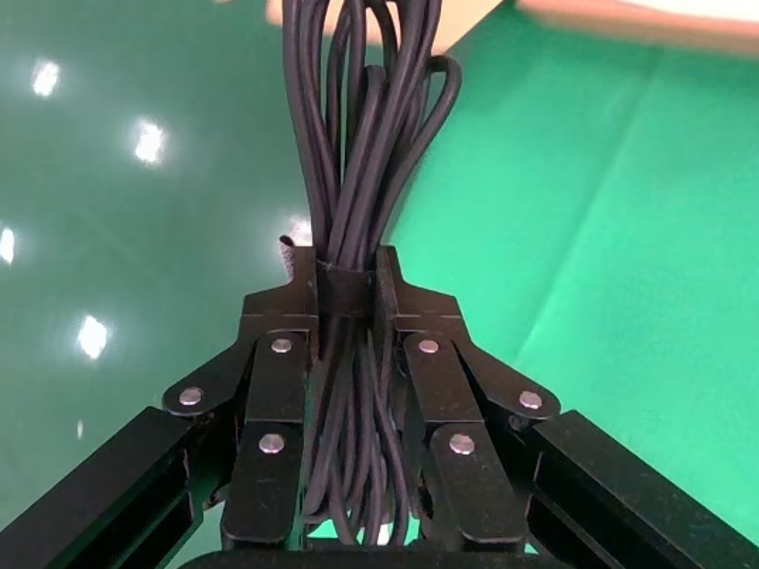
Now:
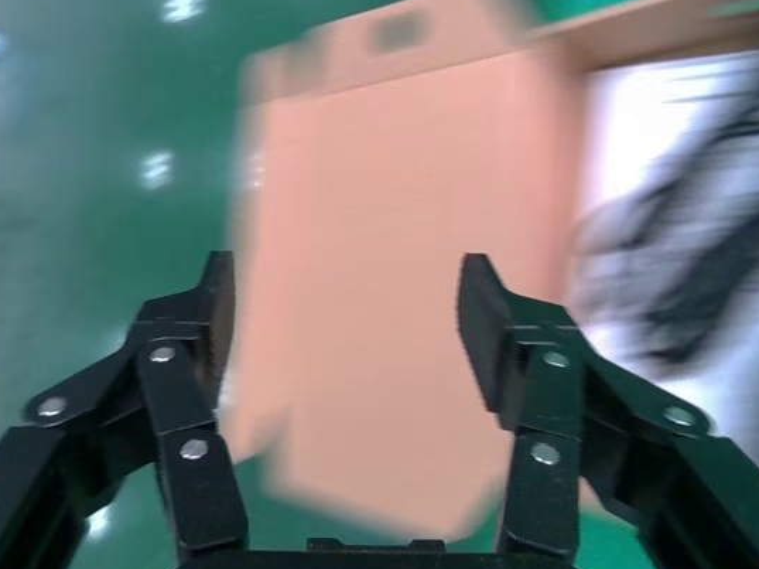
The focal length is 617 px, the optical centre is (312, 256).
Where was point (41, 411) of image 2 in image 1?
on the gripper
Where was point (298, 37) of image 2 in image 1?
out of view
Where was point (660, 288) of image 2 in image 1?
out of view
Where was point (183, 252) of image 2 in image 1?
out of view
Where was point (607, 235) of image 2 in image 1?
out of view
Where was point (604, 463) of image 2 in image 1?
on the gripper
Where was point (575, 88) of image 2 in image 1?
out of view
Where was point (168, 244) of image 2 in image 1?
out of view
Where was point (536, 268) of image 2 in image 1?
out of view
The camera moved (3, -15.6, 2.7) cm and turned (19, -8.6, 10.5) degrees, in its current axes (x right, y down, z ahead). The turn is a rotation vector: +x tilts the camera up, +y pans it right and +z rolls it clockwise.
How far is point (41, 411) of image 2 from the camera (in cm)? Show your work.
Same point in image 1: it moves with the camera, so can't triangulate
Depth by eye ≈ 10.4 cm
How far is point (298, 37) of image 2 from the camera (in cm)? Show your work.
Same point in image 1: out of view, so can't triangulate
Depth by eye ≈ 50.9 cm
